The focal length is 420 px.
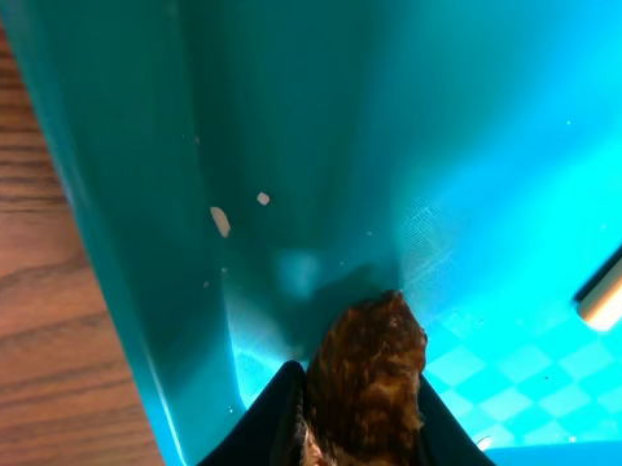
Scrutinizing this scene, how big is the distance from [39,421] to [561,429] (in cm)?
14.7

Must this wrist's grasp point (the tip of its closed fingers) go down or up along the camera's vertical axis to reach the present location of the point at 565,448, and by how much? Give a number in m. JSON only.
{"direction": "down", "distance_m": 0.035}

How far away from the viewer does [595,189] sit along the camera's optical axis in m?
0.076

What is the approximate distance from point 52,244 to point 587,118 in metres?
0.101

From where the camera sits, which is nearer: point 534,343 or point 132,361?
point 132,361

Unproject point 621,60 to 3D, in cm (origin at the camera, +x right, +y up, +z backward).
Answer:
(5.0, 2.8, -6.3)

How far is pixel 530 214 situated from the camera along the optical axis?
3.11 inches

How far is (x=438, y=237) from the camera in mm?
82

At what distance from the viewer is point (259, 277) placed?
0.284ft

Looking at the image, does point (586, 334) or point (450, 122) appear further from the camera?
point (586, 334)

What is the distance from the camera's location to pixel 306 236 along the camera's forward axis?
0.081m

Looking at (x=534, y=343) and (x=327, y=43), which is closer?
(x=327, y=43)

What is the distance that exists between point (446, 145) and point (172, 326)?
5.9 centimetres

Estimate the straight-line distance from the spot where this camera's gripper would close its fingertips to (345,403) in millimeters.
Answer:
22

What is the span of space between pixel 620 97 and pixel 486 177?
0.083 feet

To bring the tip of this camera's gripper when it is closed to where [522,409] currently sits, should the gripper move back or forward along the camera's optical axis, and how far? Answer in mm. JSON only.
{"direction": "forward", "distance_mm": 20}

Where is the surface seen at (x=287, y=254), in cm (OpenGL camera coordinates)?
(-0.4, -0.4, -8.3)

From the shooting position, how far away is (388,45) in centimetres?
6.3

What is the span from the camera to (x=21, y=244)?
0.084m

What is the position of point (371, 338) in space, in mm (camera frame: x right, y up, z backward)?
(11, -19, -77)

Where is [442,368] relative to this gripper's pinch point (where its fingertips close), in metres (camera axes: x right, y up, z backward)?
(0.026, 0.000, -0.009)

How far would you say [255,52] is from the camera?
6.3 cm

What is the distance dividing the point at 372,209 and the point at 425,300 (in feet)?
0.089

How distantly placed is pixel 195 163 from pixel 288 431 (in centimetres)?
4.8

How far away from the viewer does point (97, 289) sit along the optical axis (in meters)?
0.091
